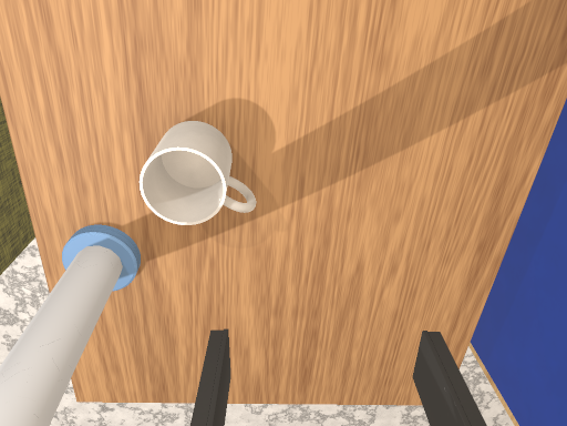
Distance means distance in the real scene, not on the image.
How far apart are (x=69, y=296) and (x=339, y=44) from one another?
0.369m

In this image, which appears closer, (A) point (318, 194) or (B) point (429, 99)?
(B) point (429, 99)

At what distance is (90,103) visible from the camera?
1.415 feet

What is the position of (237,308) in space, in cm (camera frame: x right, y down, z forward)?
(-6.4, 13.4, 57.4)

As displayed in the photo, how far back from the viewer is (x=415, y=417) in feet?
6.109

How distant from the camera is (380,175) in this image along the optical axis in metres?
0.486

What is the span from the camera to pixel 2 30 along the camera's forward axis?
1.295 ft

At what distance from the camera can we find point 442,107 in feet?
1.475

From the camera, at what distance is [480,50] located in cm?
42.3

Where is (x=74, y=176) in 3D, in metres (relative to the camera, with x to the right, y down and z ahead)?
(-0.239, -0.041, 0.470)

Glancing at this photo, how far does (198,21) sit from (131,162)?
0.558ft

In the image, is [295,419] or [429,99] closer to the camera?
[429,99]

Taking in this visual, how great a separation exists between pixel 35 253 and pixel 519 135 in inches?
56.08

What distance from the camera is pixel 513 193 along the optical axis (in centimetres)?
50.5

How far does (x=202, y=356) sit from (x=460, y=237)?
0.405m

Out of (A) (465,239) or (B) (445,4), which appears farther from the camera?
(A) (465,239)

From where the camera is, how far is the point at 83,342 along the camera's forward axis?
389mm

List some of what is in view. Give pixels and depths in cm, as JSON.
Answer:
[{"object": "mug", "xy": [191, 176], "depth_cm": 47.1}]
